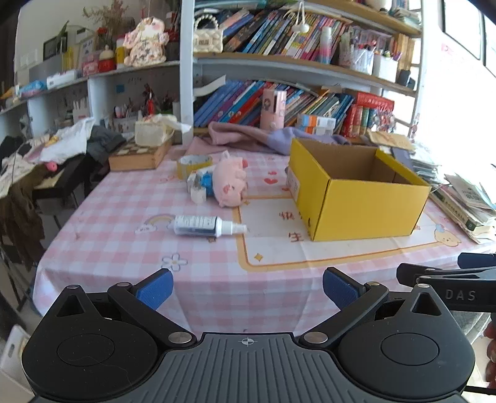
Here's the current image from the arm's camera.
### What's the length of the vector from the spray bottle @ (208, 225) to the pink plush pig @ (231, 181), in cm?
11.7 cm

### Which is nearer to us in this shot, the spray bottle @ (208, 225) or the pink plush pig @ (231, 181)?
the spray bottle

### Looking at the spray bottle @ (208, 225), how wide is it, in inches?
1.3 in

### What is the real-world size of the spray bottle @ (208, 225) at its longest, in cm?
12.2 cm

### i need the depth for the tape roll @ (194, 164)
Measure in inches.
20.7 in

